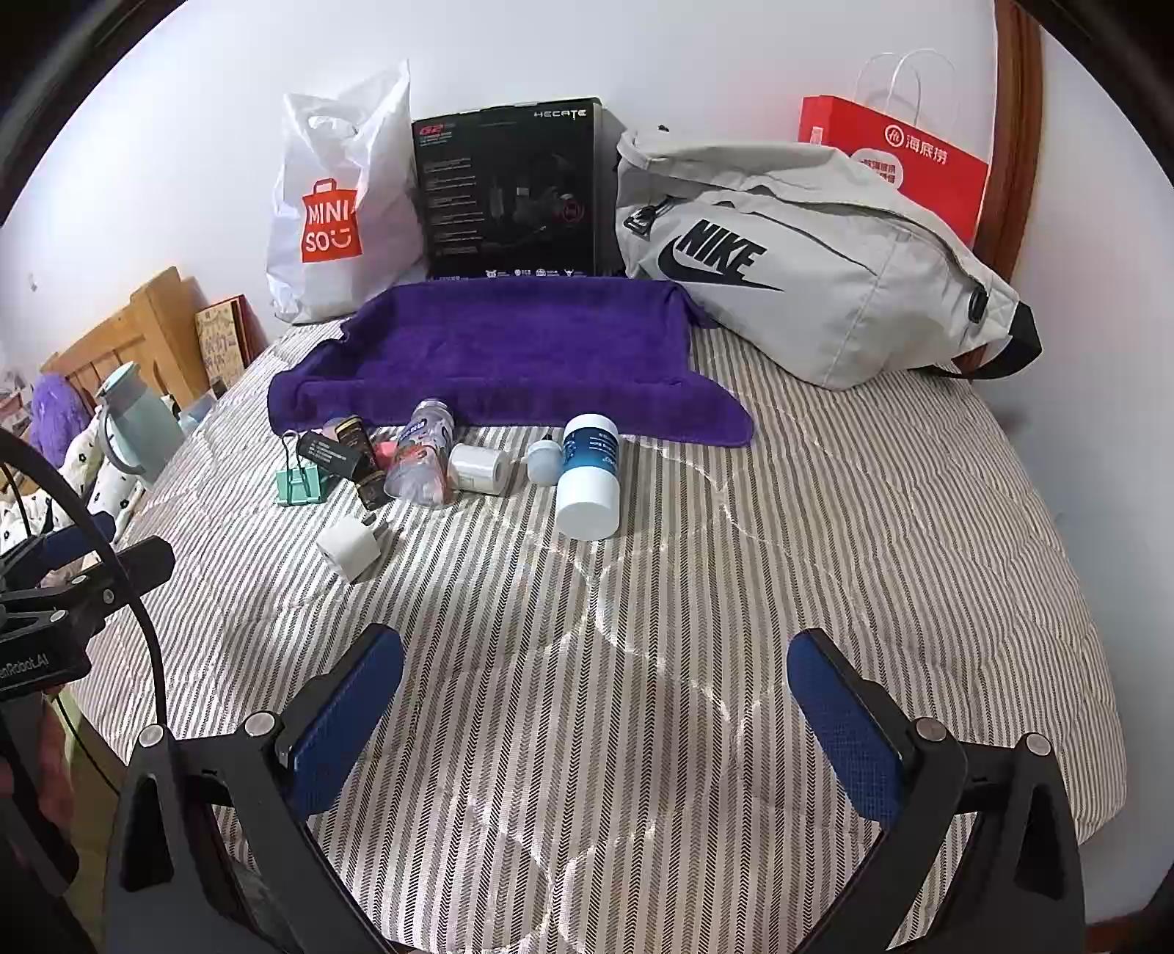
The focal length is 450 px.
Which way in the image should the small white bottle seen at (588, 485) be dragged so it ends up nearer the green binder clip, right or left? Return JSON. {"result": "left"}
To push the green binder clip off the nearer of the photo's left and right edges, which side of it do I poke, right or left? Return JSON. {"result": "right"}
